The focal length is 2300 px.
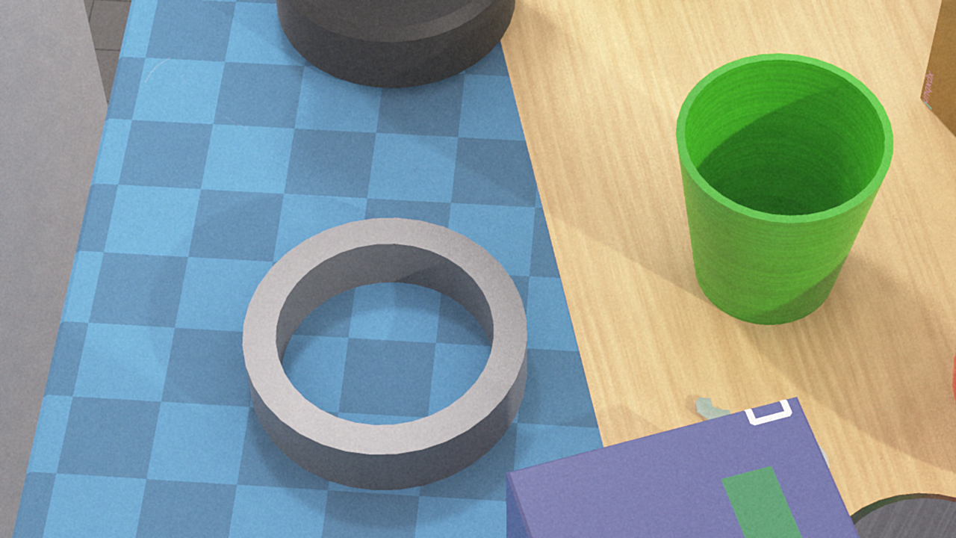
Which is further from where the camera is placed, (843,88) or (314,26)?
(314,26)

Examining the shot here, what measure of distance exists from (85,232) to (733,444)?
1.200 feet

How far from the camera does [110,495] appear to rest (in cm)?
79.1

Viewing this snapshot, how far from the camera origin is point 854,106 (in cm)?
79.8

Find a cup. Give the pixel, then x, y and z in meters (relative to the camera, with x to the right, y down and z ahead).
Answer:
(780, 166), at (0.110, -0.037, 0.836)

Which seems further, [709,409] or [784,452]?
[709,409]

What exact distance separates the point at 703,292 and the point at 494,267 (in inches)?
3.13

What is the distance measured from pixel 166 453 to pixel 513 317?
130 millimetres

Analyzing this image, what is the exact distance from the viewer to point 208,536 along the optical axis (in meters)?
0.78

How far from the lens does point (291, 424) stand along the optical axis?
77.8 centimetres

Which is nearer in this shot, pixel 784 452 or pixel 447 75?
pixel 784 452

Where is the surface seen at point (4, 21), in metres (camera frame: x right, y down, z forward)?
(-0.222, -0.116, 1.078)

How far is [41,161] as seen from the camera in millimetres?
1161

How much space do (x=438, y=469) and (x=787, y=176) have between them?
17.1 cm

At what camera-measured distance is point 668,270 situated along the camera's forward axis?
33.16 inches

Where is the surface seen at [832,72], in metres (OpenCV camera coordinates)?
(0.123, -0.068, 0.797)

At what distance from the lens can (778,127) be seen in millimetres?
822

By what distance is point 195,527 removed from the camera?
783 mm
